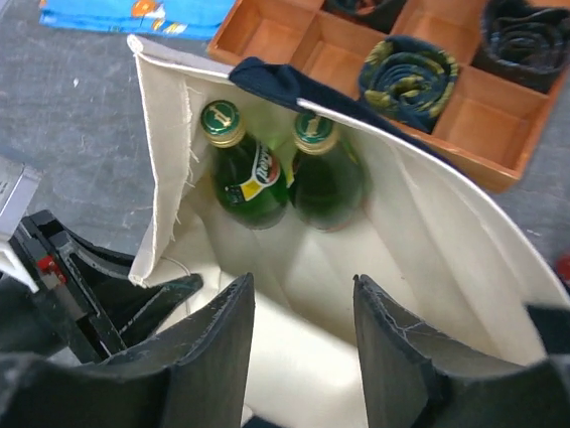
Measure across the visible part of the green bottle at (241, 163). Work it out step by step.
Physical span ~ 4.9 cm
Edge pixels: (211, 170), (275, 157)
Span in pixels = sqrt((275 - 211)**2 + (170 - 157)**2) = 65 px
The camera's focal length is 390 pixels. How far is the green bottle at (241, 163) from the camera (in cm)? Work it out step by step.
Depth = focal length * physical span / span in pixels = 390 * 4.9 / 65 = 29.4 cm
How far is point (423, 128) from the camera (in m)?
0.377
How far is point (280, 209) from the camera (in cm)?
37.2
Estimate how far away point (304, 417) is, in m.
0.253
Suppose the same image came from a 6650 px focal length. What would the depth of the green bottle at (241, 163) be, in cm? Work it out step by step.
Depth = focal length * physical span / span in pixels = 6650 * 4.9 / 65 = 501.3 cm
